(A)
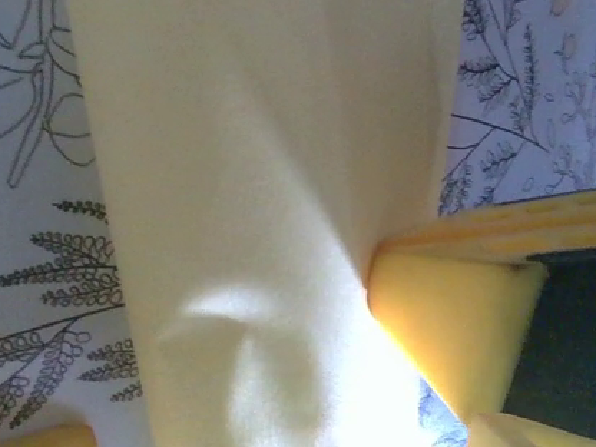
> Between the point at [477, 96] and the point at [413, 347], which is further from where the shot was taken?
The point at [477, 96].
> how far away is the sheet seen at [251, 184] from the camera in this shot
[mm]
98 mm.
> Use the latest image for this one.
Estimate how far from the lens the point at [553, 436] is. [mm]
82 mm.
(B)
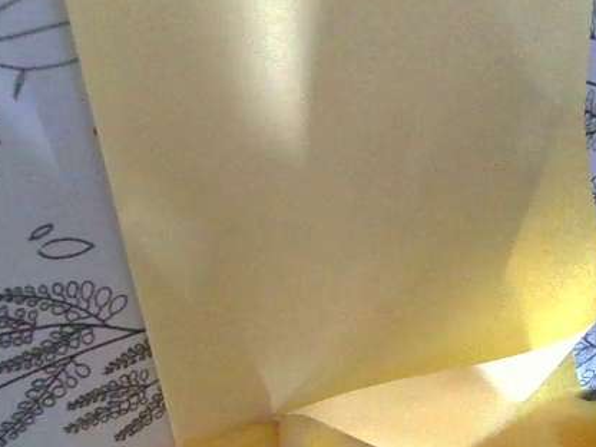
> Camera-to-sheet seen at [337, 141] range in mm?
84 mm.
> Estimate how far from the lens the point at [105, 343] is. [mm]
71 mm.
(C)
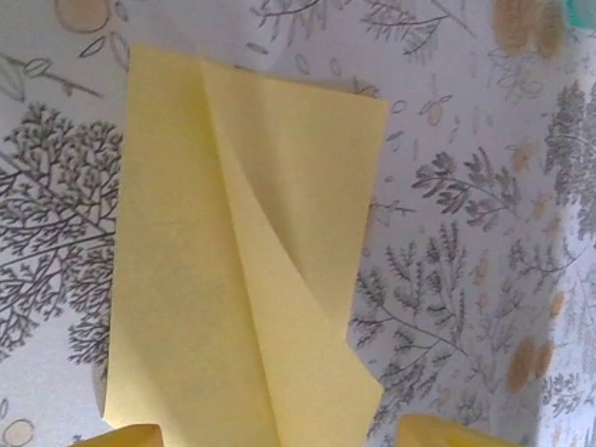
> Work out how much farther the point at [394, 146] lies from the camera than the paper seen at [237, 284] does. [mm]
48 mm.
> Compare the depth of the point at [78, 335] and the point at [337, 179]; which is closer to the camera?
The point at [78, 335].
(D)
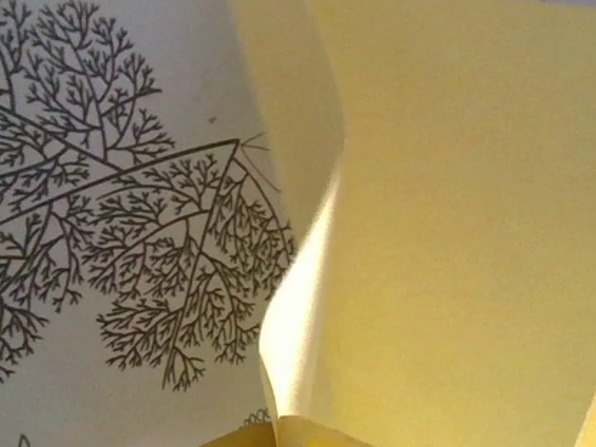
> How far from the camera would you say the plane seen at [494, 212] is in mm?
127 mm.
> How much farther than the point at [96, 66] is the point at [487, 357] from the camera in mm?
41 mm.
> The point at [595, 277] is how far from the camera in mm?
133 mm.
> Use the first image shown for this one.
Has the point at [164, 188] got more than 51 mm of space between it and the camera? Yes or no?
Yes.
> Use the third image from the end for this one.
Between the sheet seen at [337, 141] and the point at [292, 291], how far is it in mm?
24 mm.
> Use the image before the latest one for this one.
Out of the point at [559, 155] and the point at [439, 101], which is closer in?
The point at [439, 101].
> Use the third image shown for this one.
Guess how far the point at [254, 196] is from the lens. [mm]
167 mm.
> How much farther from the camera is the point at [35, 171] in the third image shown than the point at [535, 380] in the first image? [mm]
25 mm.
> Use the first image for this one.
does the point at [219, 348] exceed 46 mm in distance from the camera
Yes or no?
Yes.
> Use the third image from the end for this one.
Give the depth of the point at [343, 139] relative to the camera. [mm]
85 mm.
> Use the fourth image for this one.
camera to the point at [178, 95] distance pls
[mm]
99 mm.
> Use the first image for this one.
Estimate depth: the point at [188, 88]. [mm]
86 mm.
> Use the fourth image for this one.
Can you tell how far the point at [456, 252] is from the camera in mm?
127 mm.
